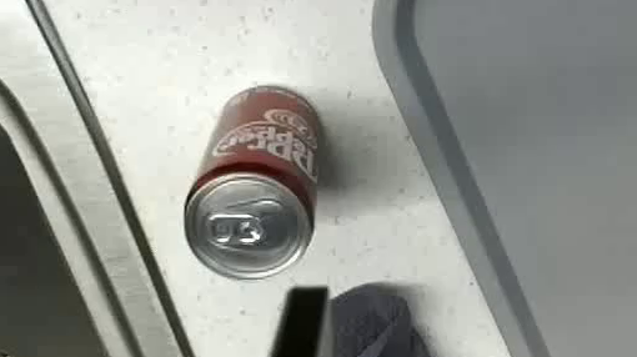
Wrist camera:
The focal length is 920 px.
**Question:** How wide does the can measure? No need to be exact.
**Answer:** 52 millimeters

